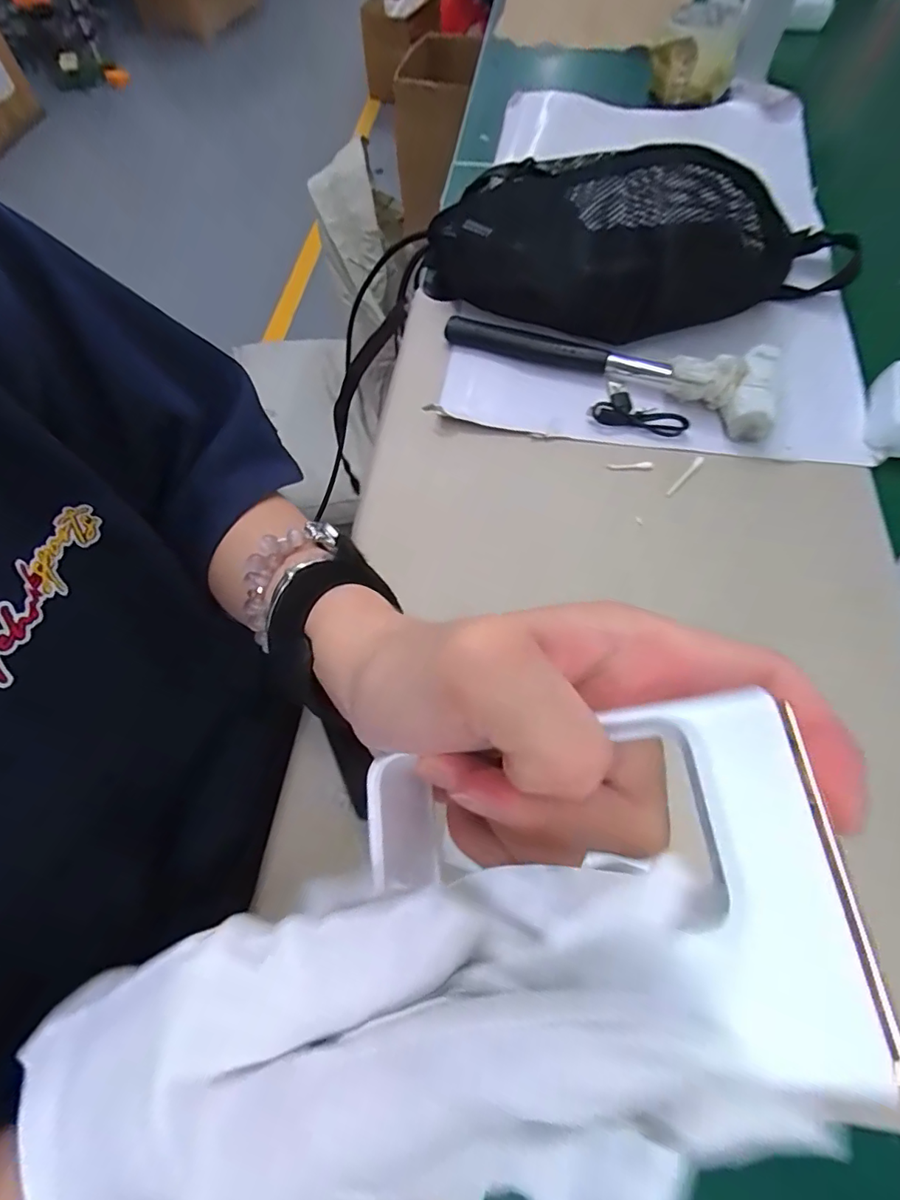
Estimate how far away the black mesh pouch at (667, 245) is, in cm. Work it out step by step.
Opposite edges: (422, 287), (857, 237)
True size ≈ 34.1 cm
Size in the image = √((857 − 422)² + (287 − 237)²) = 438 px
Focal length ≈ 510 px
Distance from the camera = focal length × true size / size in the image = 510 × 34.1 / 438 = 39.7 cm
